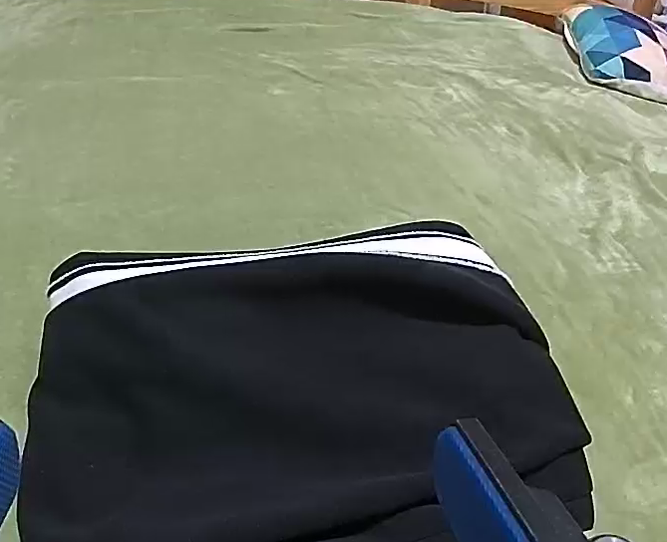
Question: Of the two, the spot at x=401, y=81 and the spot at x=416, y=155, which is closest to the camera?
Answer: The spot at x=416, y=155.

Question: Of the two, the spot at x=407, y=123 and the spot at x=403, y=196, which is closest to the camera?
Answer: The spot at x=403, y=196.

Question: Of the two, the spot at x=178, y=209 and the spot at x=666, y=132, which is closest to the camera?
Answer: The spot at x=178, y=209.

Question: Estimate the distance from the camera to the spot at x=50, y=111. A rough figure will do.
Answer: 701 millimeters.

